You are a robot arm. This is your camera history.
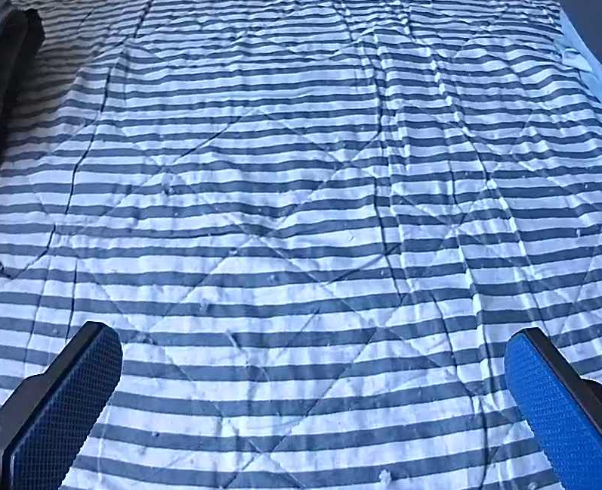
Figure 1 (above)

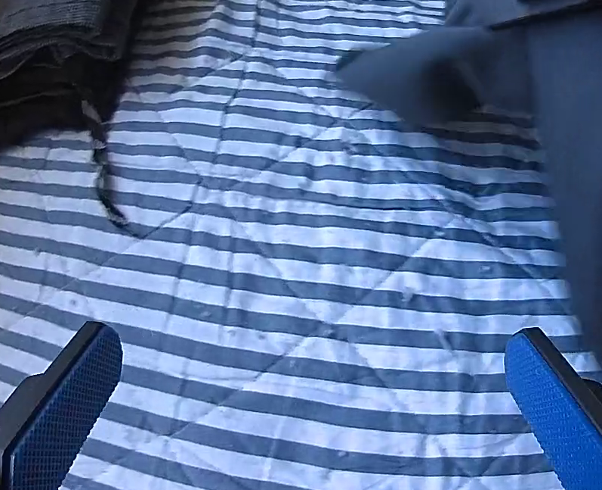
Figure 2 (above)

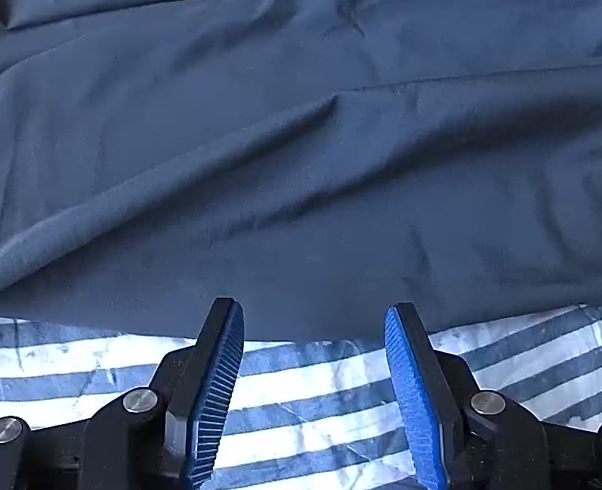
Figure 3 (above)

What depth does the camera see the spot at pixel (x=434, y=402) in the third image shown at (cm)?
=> Roughly 8.2 cm
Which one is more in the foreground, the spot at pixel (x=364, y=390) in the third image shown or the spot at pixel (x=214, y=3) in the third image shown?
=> The spot at pixel (x=364, y=390) in the third image shown
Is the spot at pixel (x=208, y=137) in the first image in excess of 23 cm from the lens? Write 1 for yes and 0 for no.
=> 1
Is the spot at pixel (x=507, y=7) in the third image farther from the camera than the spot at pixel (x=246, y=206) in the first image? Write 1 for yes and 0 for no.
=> 0
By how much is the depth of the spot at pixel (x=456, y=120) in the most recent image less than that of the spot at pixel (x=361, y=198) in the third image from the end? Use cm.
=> 21.7 cm
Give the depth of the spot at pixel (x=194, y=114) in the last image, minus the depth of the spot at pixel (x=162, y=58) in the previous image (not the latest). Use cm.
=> -21.6 cm
